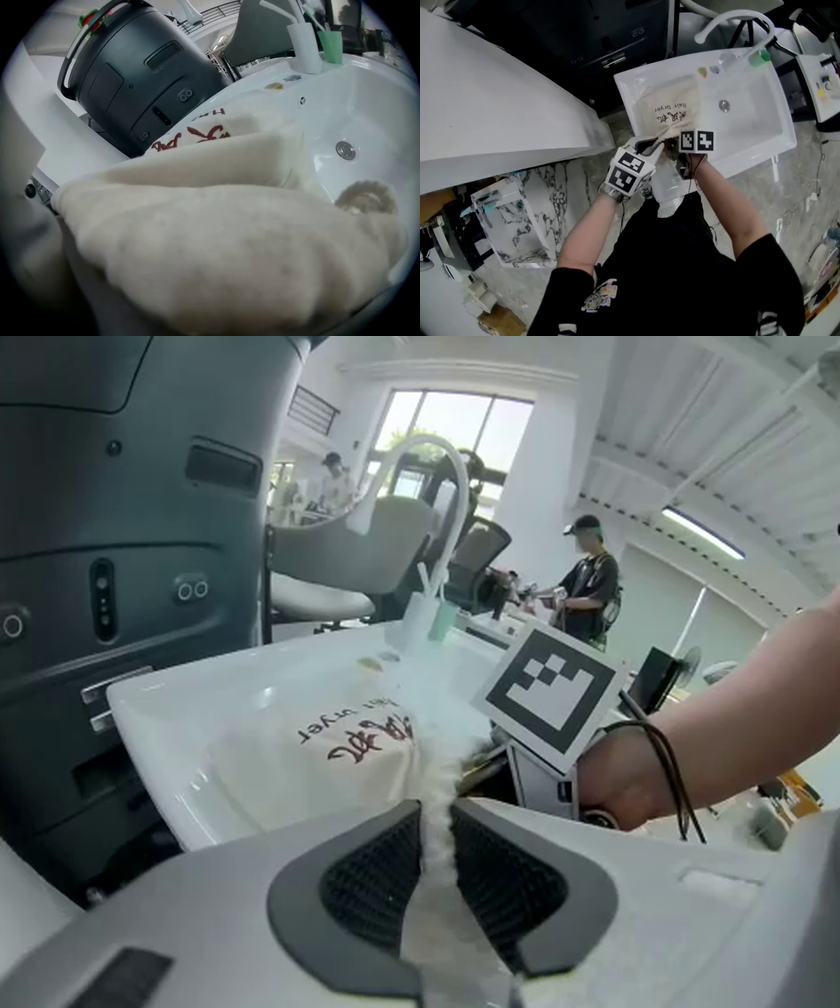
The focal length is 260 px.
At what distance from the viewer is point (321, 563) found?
0.609 metres

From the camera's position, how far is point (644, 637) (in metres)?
4.045

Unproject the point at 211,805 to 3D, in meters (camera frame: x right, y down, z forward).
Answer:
(-0.139, 0.089, 0.141)

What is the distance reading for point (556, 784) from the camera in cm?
11.7

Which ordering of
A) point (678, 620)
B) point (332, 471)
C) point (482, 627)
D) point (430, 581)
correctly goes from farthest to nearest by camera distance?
1. point (332, 471)
2. point (678, 620)
3. point (482, 627)
4. point (430, 581)

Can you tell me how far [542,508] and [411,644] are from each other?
16.583 feet

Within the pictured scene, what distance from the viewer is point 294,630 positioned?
2.537 ft

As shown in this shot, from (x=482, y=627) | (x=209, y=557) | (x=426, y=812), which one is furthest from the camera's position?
(x=482, y=627)

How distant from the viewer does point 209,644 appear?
0.348 m

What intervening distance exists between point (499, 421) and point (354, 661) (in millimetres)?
6342

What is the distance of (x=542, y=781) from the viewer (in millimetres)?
120

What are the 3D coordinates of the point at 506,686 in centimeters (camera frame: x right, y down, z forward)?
(4.7, 0.8, 14.1)

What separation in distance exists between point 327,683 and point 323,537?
43.4 cm

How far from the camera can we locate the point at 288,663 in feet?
1.011

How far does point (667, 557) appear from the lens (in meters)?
3.480

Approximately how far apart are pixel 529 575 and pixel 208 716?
5143mm

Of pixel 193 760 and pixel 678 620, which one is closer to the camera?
pixel 193 760

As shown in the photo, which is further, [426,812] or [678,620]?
[678,620]

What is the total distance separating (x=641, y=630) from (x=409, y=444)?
566.1 cm

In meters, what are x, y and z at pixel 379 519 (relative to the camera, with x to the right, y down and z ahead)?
(-0.101, -0.369, 0.585)

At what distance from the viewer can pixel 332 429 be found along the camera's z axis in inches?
190.75

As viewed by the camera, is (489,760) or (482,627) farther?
(482,627)
